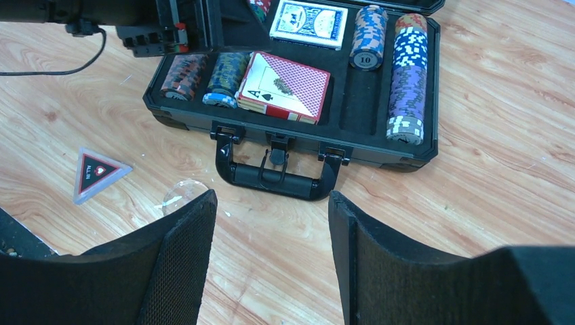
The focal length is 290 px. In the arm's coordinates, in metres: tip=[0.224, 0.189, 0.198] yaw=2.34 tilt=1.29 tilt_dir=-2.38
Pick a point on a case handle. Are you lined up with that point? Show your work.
Case handle: pixel (282, 183)
Going straight down, the gripper lands at: (277, 248)
Offset right in the image ≈ 0.005 m
Offset up in the image ≈ 0.067 m
Image right, in the arm's axes = (cos(yaw), sin(yaw)) = (cos(2.34), sin(2.34)) = (-0.696, 0.718)
Image up, in the arm's axes = (-sin(yaw), cos(yaw)) = (-0.718, -0.696)
Move = offset right · image right + offset up · image up = 0.005 · (-0.696, 0.718) + 0.067 · (-0.718, -0.696) = (-0.052, -0.043) m
New position = tip + move = (0.224, 0.189) + (-0.052, -0.043) = (0.172, 0.146) m
Distance to move = √((-0.052)² + (-0.043)²) = 0.067 m
Lined up (within 0.02 m)? 0.067 ≥ 0.02, so no
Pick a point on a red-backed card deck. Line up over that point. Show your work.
Red-backed card deck: pixel (280, 93)
Going straight down, the gripper lands at: (277, 248)
Offset right in the image ≈ 0.002 m
Offset up in the image ≈ 0.157 m
Image right, in the arm's axes = (cos(yaw), sin(yaw)) = (cos(2.34), sin(2.34)) = (-0.696, 0.718)
Image up, in the arm's axes = (-sin(yaw), cos(yaw)) = (-0.718, -0.696)
Move = offset right · image right + offset up · image up = 0.002 · (-0.696, 0.718) + 0.157 · (-0.718, -0.696) = (-0.114, -0.108) m
New position = tip + move = (0.224, 0.189) + (-0.114, -0.108) = (0.110, 0.081) m
Distance to move = √((-0.114)² + (-0.108)²) = 0.157 m
Lined up before the move (within 0.02 m)? 0.157 ≥ 0.02, so no
